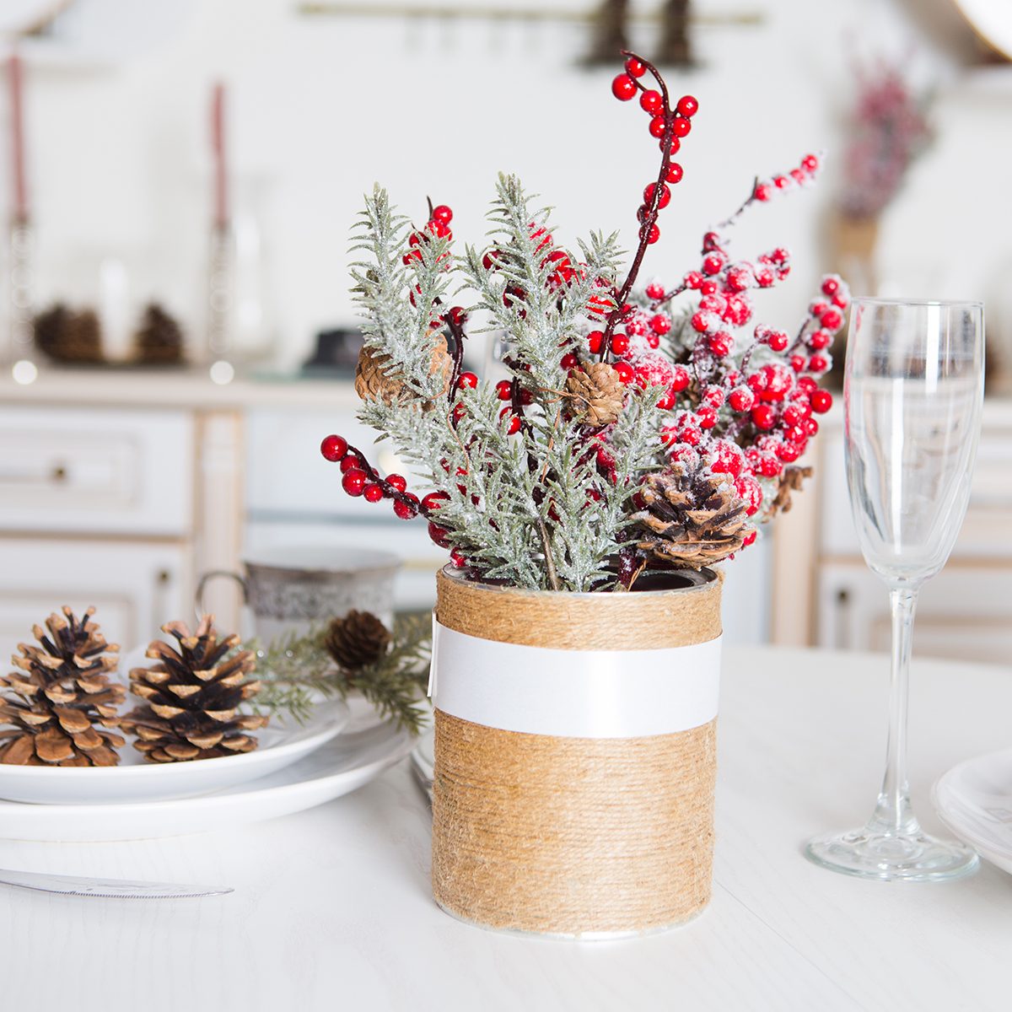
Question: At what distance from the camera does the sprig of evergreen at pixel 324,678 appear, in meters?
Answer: 0.950 m

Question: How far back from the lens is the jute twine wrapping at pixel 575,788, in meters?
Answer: 0.712 m

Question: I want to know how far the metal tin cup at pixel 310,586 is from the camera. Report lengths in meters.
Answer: 1.090 m

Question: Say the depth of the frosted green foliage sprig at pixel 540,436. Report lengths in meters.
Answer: 0.745 m

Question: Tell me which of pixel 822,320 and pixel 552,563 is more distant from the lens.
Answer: Pixel 822,320

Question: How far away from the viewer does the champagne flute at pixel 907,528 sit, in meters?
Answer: 0.795 m

